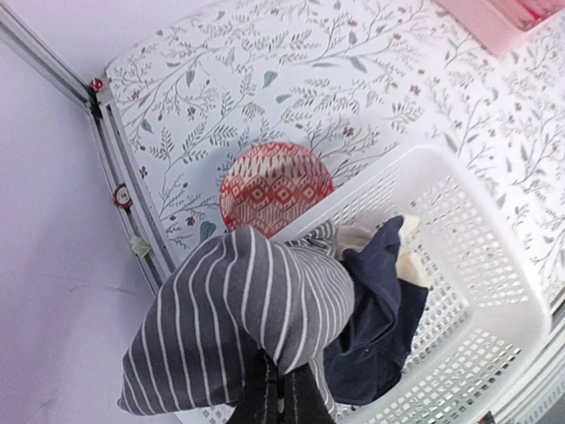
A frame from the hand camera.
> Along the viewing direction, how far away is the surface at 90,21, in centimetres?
33.5 centimetres.
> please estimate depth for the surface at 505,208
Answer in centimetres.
33.9 centimetres.
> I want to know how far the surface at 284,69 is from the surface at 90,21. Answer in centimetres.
31.5 centimetres.
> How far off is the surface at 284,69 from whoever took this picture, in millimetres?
398 millimetres.
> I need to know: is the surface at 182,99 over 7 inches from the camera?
Yep.
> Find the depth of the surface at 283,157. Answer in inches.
13.0 inches.
